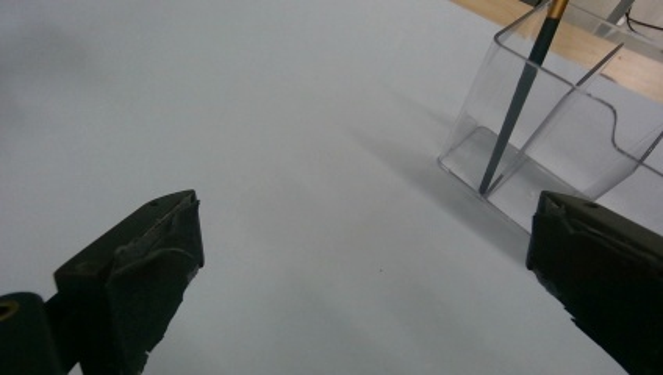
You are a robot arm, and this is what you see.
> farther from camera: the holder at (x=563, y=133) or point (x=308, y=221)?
point (x=308, y=221)
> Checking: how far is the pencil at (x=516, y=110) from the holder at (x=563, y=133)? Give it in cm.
2.4
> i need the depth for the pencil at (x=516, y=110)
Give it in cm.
17.4
